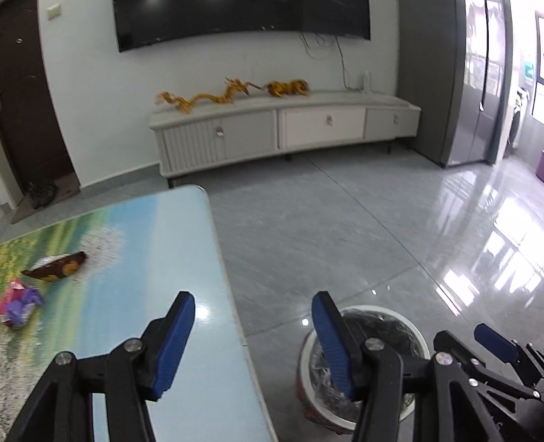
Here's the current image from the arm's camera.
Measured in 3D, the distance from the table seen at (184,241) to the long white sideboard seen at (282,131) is 1.130 metres.
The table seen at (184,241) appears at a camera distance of 0.323 metres.
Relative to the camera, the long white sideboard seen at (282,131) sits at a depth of 1.311 metres.
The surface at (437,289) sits 0.778 metres from the camera.
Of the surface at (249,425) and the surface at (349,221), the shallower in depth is the surface at (249,425).
